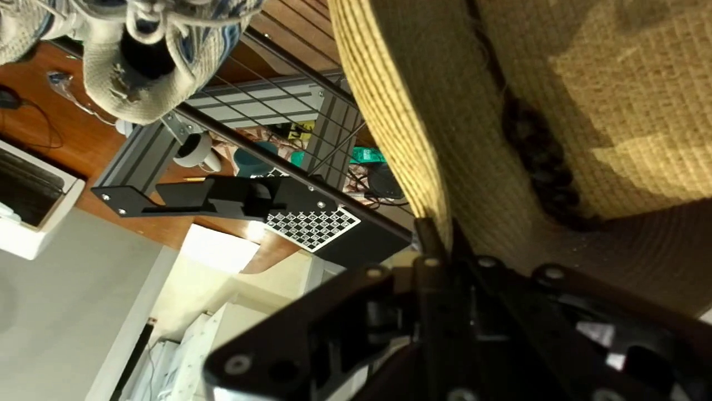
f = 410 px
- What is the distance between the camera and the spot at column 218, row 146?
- Around 94.5 cm.
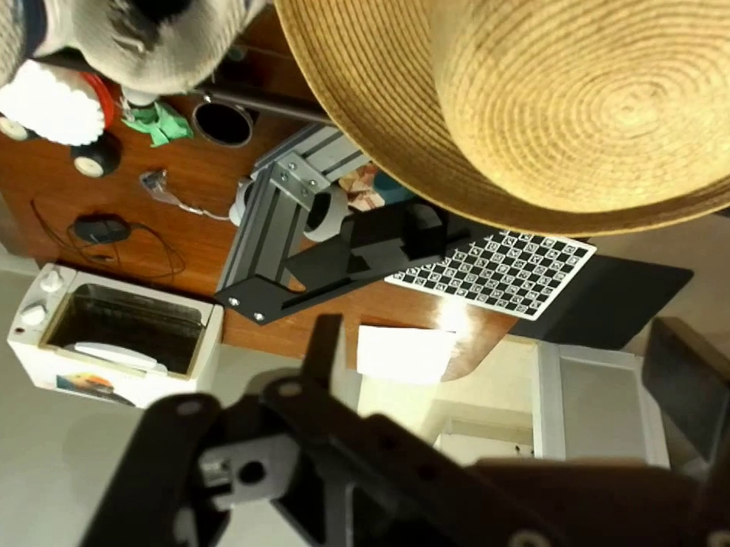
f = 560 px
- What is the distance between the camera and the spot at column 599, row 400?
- Around 263.6 cm.
